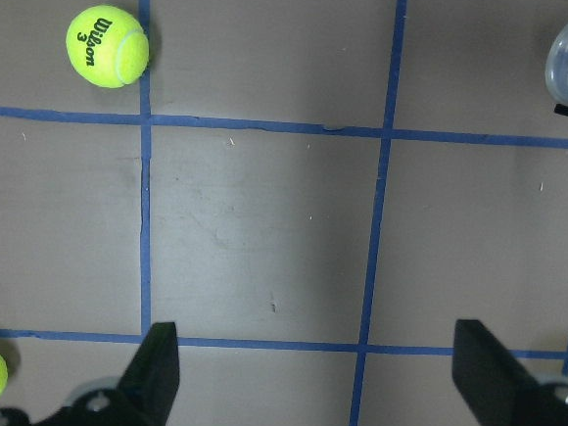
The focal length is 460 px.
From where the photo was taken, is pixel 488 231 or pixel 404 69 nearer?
pixel 404 69

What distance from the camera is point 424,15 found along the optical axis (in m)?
0.44

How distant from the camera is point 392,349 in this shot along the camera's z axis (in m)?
0.51

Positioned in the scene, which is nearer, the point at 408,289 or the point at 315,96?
the point at 315,96

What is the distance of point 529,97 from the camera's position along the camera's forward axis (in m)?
0.46

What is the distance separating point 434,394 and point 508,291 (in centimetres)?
14.5

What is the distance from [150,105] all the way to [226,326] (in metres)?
0.24

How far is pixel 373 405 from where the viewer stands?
0.53 meters

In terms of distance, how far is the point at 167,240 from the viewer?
0.48m

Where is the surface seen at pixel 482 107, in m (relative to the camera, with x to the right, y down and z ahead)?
(0.197, -0.105, 0.457)

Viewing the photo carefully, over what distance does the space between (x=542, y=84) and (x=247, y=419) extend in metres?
0.48

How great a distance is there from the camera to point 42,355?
0.50 metres

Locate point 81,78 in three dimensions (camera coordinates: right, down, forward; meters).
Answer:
(-0.193, -0.128, 0.438)

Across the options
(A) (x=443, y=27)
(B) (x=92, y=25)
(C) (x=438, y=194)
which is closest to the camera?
(B) (x=92, y=25)

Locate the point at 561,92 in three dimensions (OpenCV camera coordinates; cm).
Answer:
(23.4, -10.2, 38.7)

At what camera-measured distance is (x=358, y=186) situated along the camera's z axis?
0.47 metres

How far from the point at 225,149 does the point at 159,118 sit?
71 mm

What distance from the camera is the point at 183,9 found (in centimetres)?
42.8

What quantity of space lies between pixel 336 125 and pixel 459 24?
0.15 m

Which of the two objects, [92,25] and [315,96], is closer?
[92,25]

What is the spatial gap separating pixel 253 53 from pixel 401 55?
142mm

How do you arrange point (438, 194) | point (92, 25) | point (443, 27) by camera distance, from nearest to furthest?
point (92, 25) < point (443, 27) < point (438, 194)

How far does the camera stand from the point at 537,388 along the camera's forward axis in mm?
106
